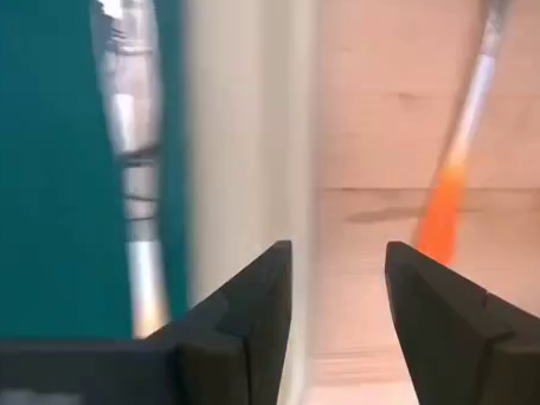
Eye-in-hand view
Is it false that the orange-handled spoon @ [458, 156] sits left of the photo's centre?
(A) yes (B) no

(A) yes

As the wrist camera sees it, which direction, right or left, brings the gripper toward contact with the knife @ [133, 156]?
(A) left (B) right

(A) left

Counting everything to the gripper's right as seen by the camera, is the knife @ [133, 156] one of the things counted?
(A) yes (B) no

(B) no

